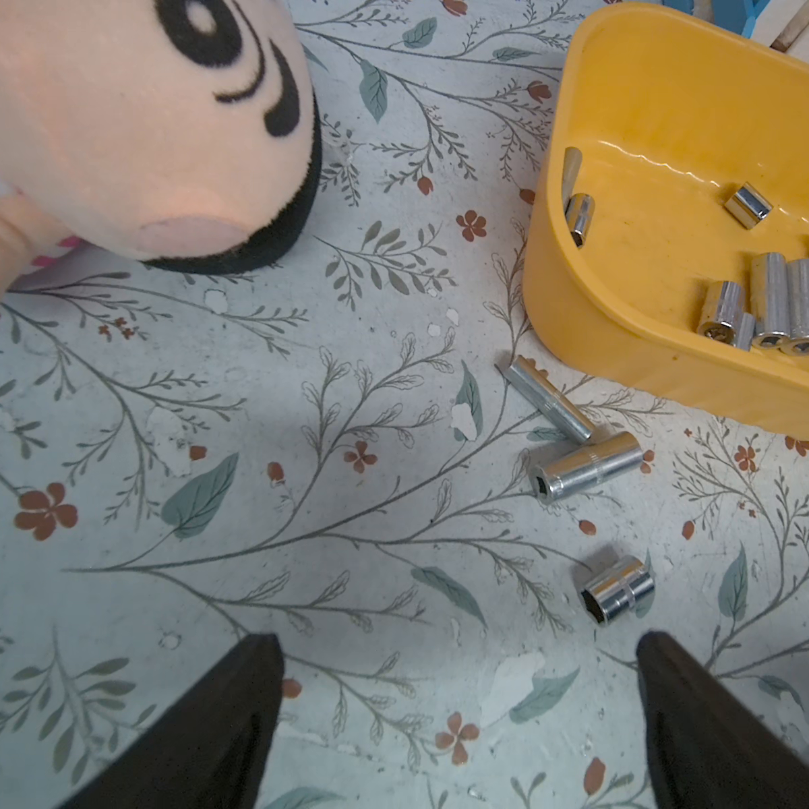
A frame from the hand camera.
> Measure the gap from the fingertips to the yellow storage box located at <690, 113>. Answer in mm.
Around 268 millimeters to the yellow storage box located at <690, 113>.
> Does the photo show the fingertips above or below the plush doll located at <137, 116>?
In the photo, the fingertips are below the plush doll located at <137, 116>.
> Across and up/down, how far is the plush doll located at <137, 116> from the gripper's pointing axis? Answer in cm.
The sideways and vertical offset from the gripper's axis to the plush doll located at <137, 116> is 8.5 centimeters to the left and 9.7 centimeters up.
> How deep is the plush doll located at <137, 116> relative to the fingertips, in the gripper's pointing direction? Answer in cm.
7.3 centimeters more.
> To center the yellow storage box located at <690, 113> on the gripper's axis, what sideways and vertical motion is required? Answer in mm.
Aligning the claw with the yellow storage box located at <690, 113> in the end effector's frame takes 118 millimeters to the right and 107 millimeters up.
